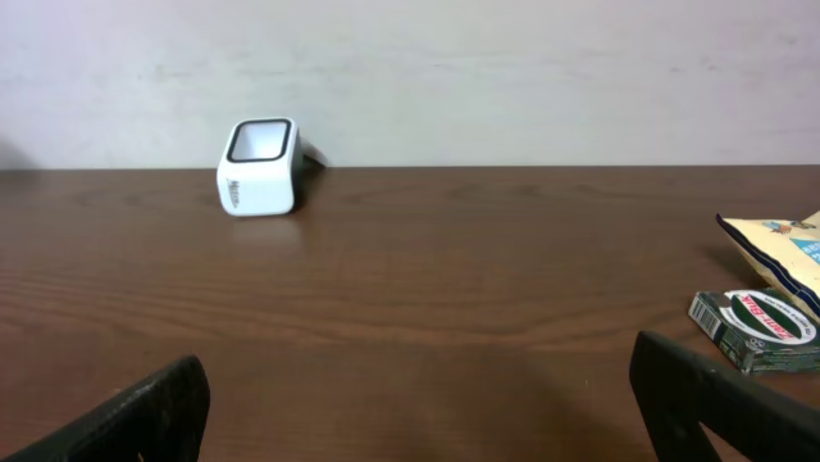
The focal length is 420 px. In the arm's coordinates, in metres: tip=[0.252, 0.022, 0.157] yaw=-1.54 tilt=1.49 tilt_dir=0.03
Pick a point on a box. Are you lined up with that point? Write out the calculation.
Box: at (756, 315)
Spot straight below the gripper: below the picture
Error right in the picture ≈ 0.250 m
Error up in the picture ≈ 0.165 m
Picture right, in the arm's axes = (cos(yaw), sin(yaw)) = (cos(-1.54), sin(-1.54)) = (0.031, -1.000)
Picture up, in the arm's axes = (-sin(yaw), cos(yaw)) = (1.000, 0.031)
Move = error right * picture right + error up * picture up = 0.250 * (0.031, -1.000) + 0.165 * (1.000, 0.031) = (0.173, -0.245) m
Goal = tip + move = (0.252, 0.022) + (0.173, -0.245) = (0.425, -0.223) m
Distance to move = sqrt(0.173^2 + (-0.245)^2) = 0.300 m
Lined up (within 0.02 m)? 0.300 >= 0.02, so no
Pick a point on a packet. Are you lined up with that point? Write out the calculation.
Packet: at (782, 244)
Spot straight below the gripper: below the picture
Error right in the picture ≈ 0.301 m
Error up in the picture ≈ 0.220 m
Picture right, in the arm's axes = (cos(yaw), sin(yaw)) = (cos(-1.54), sin(-1.54)) = (0.031, -1.000)
Picture up, in the arm's axes = (-sin(yaw), cos(yaw)) = (1.000, 0.031)
Move = error right * picture right + error up * picture up = 0.301 * (0.031, -1.000) + 0.220 * (1.000, 0.031) = (0.229, -0.294) m
Goal = tip + move = (0.252, 0.022) + (0.229, -0.294) = (0.481, -0.272) m
Distance to move = sqrt(0.229^2 + (-0.294)^2) = 0.373 m
Lined up (within 0.02 m)? 0.373 >= 0.02, so no
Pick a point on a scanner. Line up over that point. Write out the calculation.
Scanner: at (260, 167)
Spot straight below the gripper: below the picture
Error right in the picture ≈ -0.175 m
Error up in the picture ≈ 0.396 m
Picture right, in the arm's axes = (cos(yaw), sin(yaw)) = (cos(-1.54), sin(-1.54)) = (0.031, -1.000)
Picture up, in the arm's axes = (-sin(yaw), cos(yaw)) = (1.000, 0.031)
Move = error right * picture right + error up * picture up = -0.175 * (0.031, -1.000) + 0.396 * (1.000, 0.031) = (0.391, 0.187) m
Goal = tip + move = (0.252, 0.022) + (0.391, 0.187) = (0.643, 0.209) m
Distance to move = sqrt(0.391^2 + 0.187^2) = 0.433 m
Already lined up (within 0.02 m)? 0.433 >= 0.02, so no
